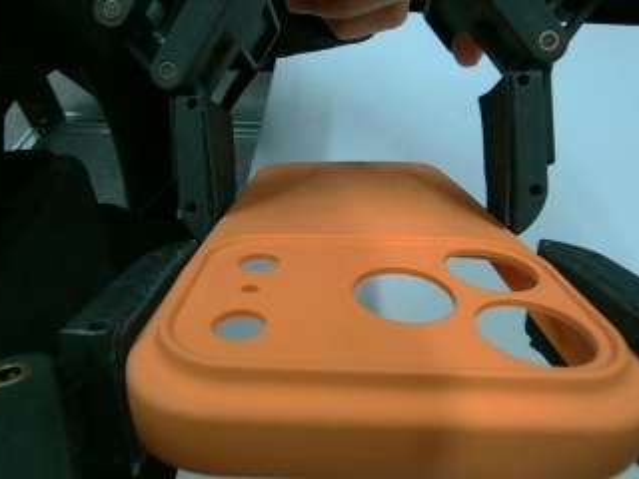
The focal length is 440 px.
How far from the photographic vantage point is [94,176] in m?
1.231

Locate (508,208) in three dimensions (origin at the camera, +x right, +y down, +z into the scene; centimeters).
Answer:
(4.4, -0.7, 10.0)

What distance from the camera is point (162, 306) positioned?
68mm

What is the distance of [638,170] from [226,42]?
12.16 inches

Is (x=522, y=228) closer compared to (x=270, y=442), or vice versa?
(x=270, y=442)

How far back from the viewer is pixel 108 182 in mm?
1216

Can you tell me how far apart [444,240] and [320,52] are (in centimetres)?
36.0

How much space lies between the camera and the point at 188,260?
0.284ft

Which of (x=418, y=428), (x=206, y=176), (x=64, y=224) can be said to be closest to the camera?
(x=418, y=428)

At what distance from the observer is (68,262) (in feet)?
0.796

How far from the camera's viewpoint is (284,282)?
0.242 ft

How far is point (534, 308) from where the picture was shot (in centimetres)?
6.8

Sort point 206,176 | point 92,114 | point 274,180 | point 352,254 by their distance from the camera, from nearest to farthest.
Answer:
point 352,254, point 206,176, point 274,180, point 92,114

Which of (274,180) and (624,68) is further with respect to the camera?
(624,68)

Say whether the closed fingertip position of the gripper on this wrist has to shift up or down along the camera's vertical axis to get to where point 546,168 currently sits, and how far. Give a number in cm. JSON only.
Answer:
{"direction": "up", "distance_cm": 2.3}

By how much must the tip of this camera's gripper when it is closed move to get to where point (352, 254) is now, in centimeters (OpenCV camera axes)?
(-0.5, -0.4, -2.9)

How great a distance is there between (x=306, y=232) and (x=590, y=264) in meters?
0.053

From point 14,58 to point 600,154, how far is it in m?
0.439

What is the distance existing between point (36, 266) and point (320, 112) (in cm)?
21.6

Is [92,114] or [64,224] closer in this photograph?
[64,224]

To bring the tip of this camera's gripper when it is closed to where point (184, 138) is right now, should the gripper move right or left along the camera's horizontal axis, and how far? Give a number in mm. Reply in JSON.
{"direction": "left", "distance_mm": 44}

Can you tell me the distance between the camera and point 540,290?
2.75 inches

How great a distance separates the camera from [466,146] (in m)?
0.313

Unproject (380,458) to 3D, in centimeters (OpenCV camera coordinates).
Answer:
(0.7, 2.6, 5.1)

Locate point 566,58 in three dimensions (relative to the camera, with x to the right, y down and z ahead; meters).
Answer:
(0.239, -0.175, 0.412)

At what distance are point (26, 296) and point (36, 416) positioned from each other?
0.204m

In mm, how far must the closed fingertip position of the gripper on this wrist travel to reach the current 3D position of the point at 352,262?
32
